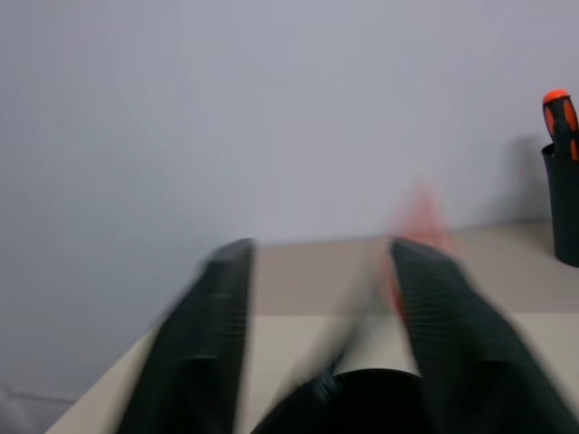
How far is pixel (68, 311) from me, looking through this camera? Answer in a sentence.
Pixel (68, 311) sits about 81.2cm away.

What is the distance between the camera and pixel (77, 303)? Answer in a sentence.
I'd estimate 79.5cm.

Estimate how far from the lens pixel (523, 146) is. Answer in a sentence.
It's roughly 43.5cm from the lens.

